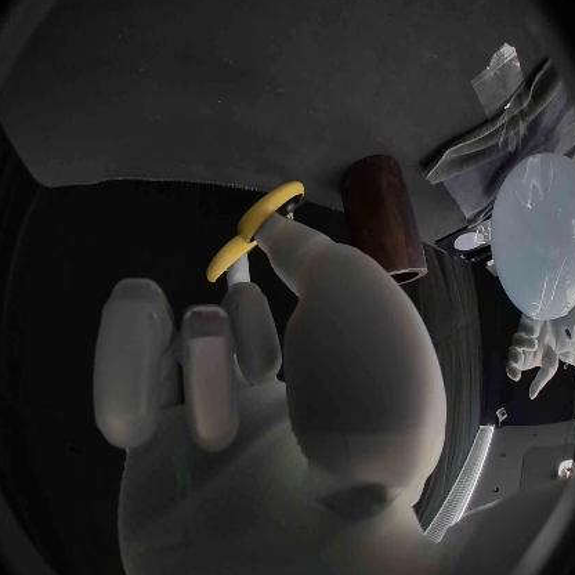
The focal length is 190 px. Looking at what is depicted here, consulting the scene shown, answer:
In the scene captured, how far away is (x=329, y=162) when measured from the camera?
18.8 cm

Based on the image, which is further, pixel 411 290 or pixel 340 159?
pixel 411 290

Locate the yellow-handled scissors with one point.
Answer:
[255,228]

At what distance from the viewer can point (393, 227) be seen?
16.2cm

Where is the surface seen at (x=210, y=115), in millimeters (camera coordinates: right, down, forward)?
(-63, -116, 122)

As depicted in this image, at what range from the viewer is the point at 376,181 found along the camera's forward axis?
173 mm

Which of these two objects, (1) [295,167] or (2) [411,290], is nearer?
(1) [295,167]

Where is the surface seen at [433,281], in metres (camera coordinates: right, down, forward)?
(0.977, -0.034, 1.029)

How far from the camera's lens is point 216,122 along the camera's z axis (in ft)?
0.425

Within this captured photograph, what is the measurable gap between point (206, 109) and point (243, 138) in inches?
1.67

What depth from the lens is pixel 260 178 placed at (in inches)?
7.95

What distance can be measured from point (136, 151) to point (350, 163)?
0.755 ft

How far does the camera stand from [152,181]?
17.0cm

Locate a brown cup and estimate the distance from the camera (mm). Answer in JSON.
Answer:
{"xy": [383, 216], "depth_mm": 167}

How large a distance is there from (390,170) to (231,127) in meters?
0.166

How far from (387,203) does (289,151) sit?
0.108 meters

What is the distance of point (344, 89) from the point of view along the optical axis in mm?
113

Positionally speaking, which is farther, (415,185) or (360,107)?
(415,185)

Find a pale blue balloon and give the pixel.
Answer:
[543,235]

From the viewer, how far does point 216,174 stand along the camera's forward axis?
185 millimetres
